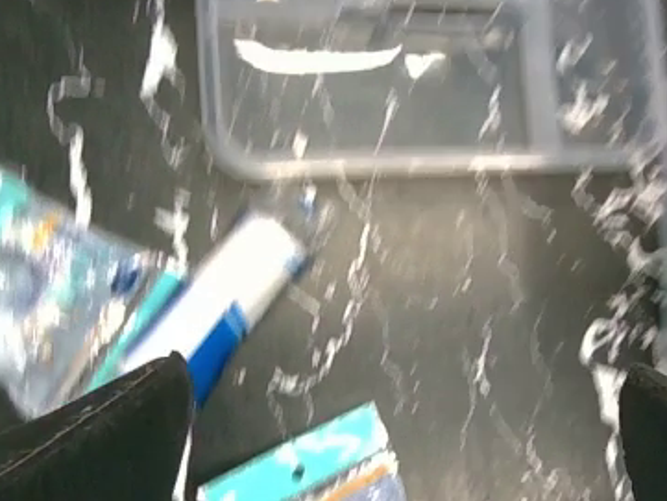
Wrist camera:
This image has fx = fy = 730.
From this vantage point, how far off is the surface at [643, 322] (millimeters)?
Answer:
329 mm.
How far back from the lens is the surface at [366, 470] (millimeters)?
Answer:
303 mm.
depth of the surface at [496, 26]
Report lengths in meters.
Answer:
0.34 m.
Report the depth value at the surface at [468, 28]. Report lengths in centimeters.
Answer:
34 cm.
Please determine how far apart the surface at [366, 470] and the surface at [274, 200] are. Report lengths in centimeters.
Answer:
12 cm.
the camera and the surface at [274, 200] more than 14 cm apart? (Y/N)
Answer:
Y.
